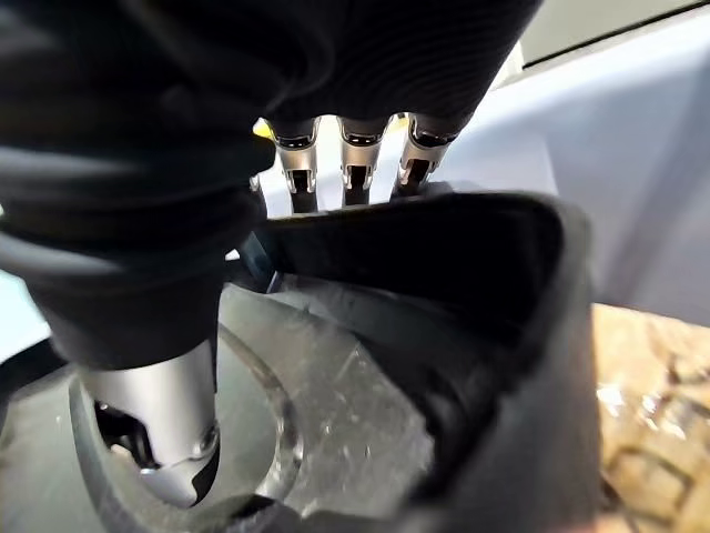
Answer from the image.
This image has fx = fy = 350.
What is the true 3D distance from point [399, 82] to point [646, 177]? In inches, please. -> approx. 4.1 inches
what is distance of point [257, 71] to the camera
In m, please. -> approx. 0.051 metres
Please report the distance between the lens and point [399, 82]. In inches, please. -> approx. 2.9 inches
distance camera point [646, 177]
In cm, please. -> approx. 12.0 centimetres
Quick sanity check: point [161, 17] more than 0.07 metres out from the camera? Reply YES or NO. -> NO
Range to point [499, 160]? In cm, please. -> approx. 14.4 centimetres
